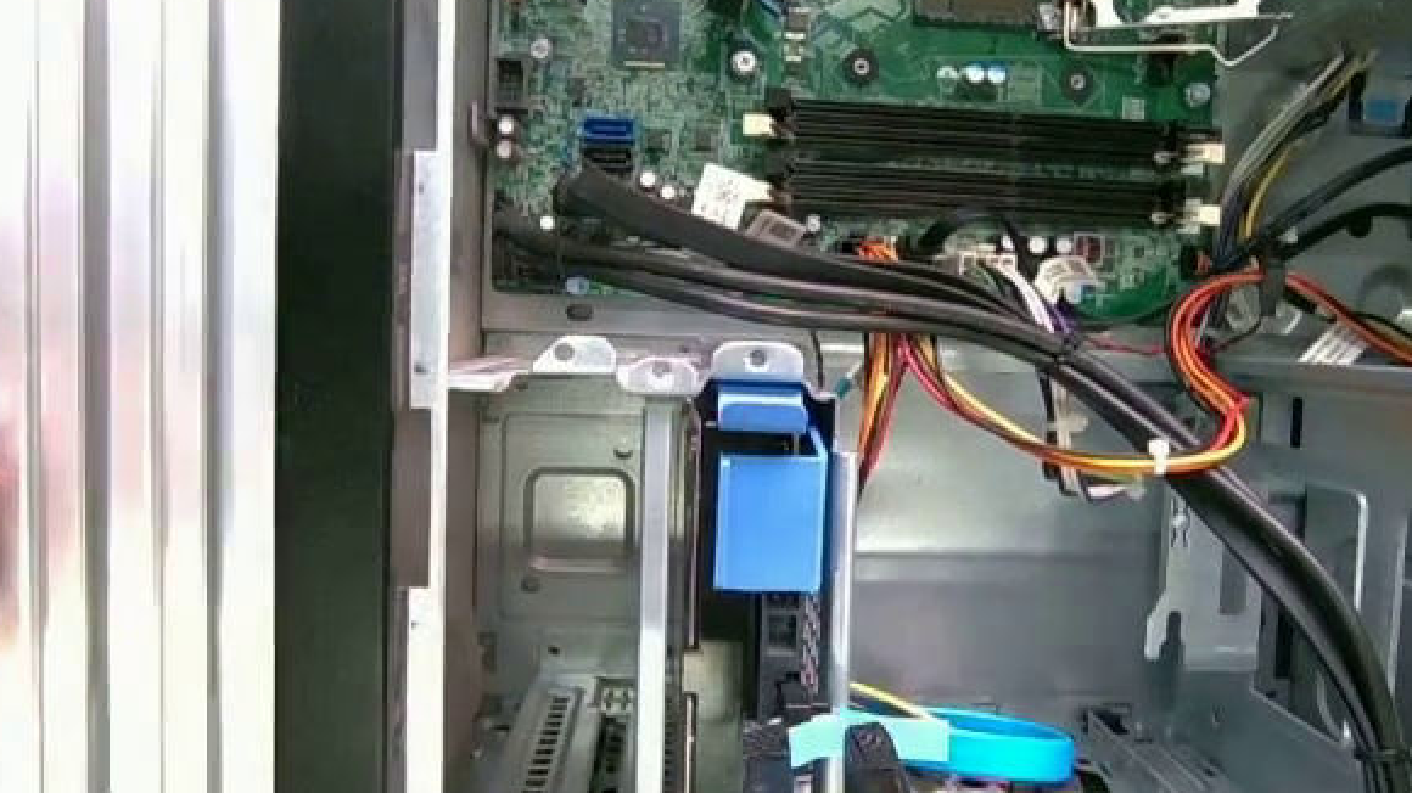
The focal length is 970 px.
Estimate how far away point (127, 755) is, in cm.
33.1
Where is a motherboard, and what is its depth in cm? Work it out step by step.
Position in the image: (780, 13)
Endpoints: (496, 29), (1206, 53)
Size in the image = sqrt((1206 - 496)^2 + (53 - 29)^2) = 710 px
Actual size ≈ 23.9 cm
Depth = focal length * actual size / size in the image = 970 * 23.9 / 710 = 32.7 cm
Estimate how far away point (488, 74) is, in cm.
30.5
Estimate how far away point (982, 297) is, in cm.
27.5
